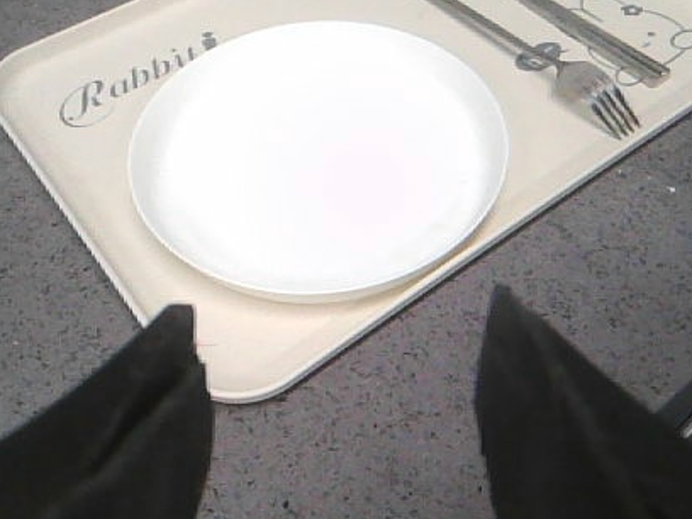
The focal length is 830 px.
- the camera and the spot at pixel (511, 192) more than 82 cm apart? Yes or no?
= No
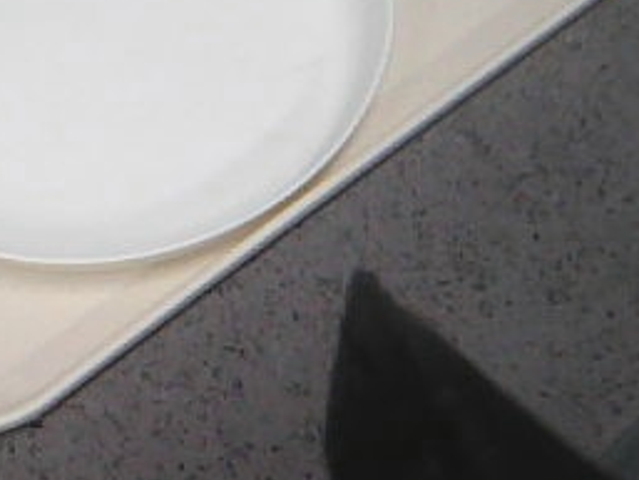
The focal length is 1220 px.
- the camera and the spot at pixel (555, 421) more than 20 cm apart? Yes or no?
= Yes
